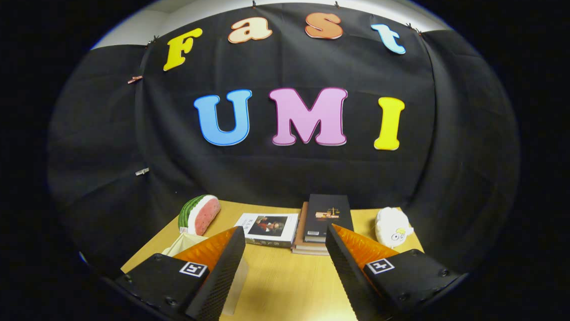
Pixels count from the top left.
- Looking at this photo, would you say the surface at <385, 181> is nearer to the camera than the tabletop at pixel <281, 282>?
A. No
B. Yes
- A
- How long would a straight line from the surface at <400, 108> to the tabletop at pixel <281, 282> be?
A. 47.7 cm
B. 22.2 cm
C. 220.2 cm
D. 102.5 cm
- D
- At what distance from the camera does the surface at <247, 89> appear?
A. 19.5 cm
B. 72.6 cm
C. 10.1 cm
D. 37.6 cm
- B
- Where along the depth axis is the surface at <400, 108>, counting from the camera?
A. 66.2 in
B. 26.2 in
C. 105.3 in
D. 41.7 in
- B
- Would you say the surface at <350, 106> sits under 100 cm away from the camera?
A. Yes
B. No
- A
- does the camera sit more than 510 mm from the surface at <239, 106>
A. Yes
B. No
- A
